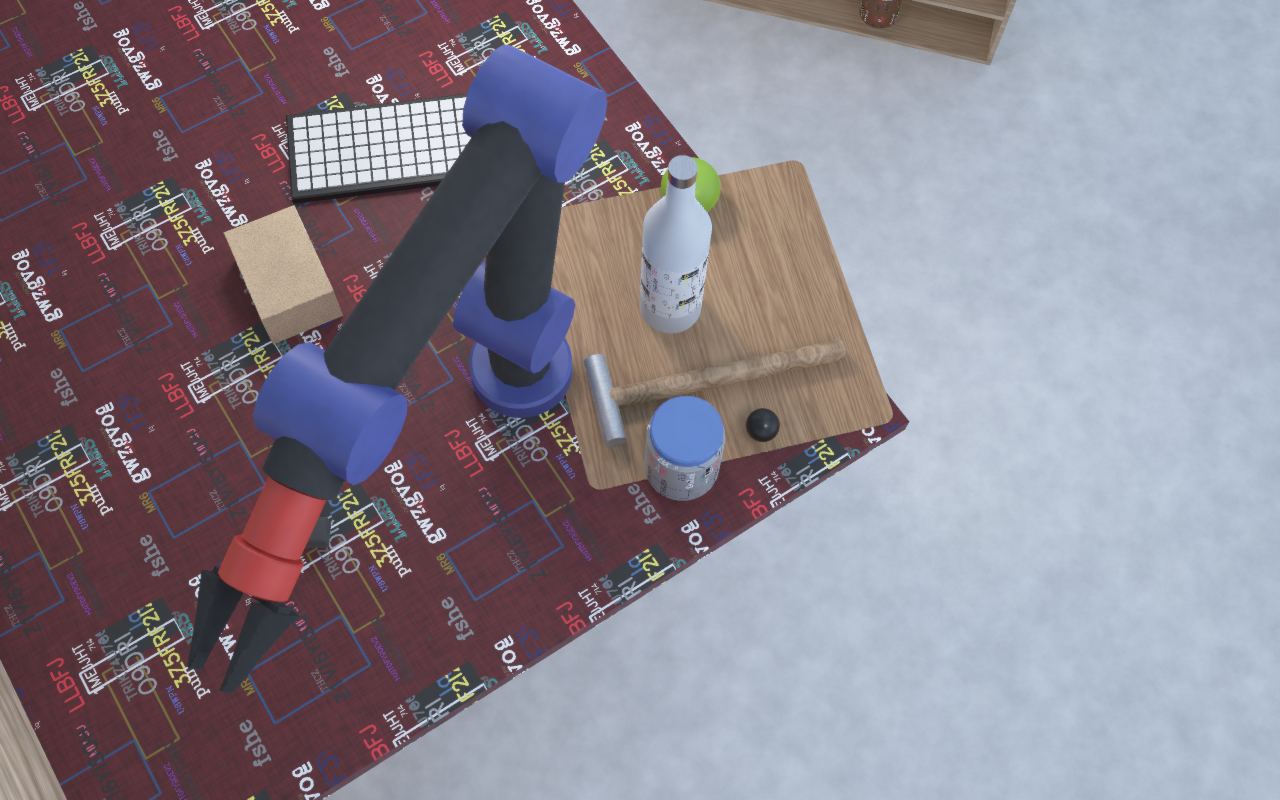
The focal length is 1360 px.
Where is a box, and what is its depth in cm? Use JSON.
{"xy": [283, 274], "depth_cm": 160.5}
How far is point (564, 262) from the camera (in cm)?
169.1
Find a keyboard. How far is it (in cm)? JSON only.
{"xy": [374, 148], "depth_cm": 173.6}
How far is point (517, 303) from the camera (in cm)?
142.2
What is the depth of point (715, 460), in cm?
148.3
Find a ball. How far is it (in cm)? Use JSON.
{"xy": [762, 425], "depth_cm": 156.5}
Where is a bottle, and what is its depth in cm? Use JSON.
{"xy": [675, 253], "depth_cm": 148.2}
